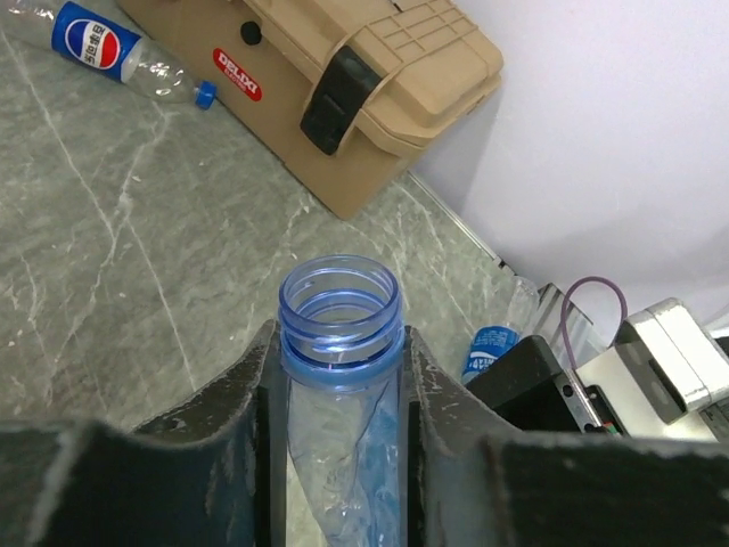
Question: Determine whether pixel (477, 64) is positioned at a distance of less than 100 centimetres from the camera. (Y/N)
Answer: Y

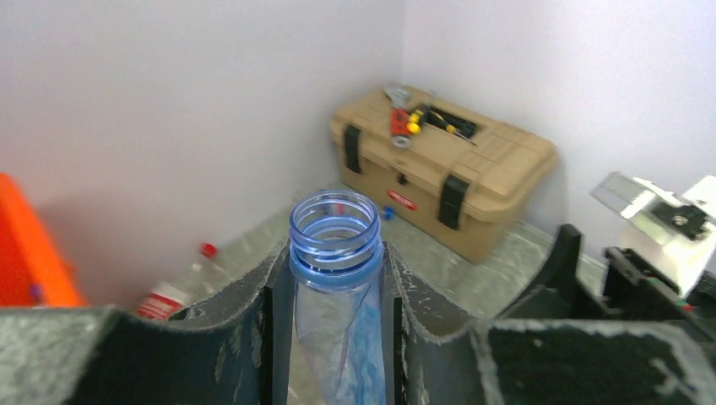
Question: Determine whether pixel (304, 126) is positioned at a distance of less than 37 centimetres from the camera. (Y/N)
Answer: N

